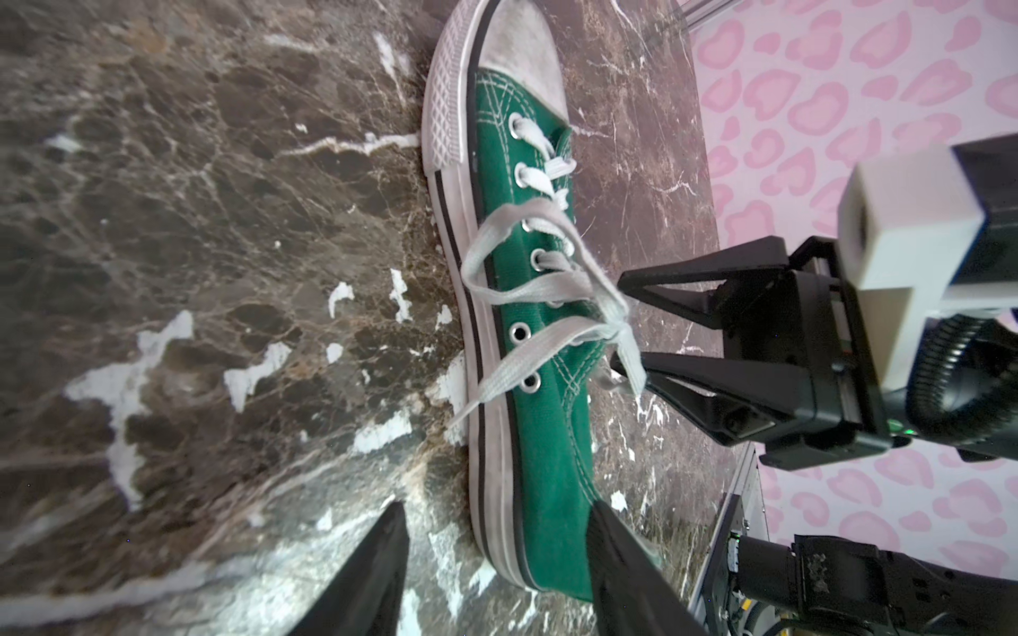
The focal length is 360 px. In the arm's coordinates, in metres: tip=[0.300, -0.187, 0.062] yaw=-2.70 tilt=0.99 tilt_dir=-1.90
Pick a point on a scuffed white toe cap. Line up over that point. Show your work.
Scuffed white toe cap: at (517, 49)
Going straight down, the gripper lands at: (379, 485)
Error right in the image ≈ 0.028 m
Error up in the image ≈ 0.165 m
Image right, in the arm's axes = (cos(yaw), sin(yaw)) = (cos(-2.70), sin(-2.70)) = (-0.904, -0.427)
Image up, in the arm's axes = (-sin(yaw), cos(yaw)) = (0.427, -0.904)
Move = error right * image right + error up * image up = 0.028 * (-0.904, -0.427) + 0.165 * (0.427, -0.904) = (0.045, -0.161) m
New position = tip + move = (0.300, -0.187) + (0.045, -0.161) = (0.345, -0.348) m
Distance to move = sqrt(0.045^2 + (-0.161)^2) = 0.167 m
Lined up to begin with (within 0.02 m)? 0.167 >= 0.02, so no
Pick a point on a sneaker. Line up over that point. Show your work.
Sneaker: at (542, 308)
Going straight down, the gripper lands at: (379, 485)
Error right in the image ≈ 0.044 m
Error up in the image ≈ 0.062 m
Image right, in the arm's axes = (cos(yaw), sin(yaw)) = (cos(-2.70), sin(-2.70)) = (-0.904, -0.427)
Image up, in the arm's axes = (-sin(yaw), cos(yaw)) = (0.427, -0.904)
Move = error right * image right + error up * image up = 0.044 * (-0.904, -0.427) + 0.062 * (0.427, -0.904) = (-0.013, -0.075) m
New position = tip + move = (0.300, -0.187) + (-0.013, -0.075) = (0.287, -0.262) m
Distance to move = sqrt((-0.013)^2 + (-0.075)^2) = 0.076 m
Lined up to begin with (within 0.02 m)? 0.076 >= 0.02, so no
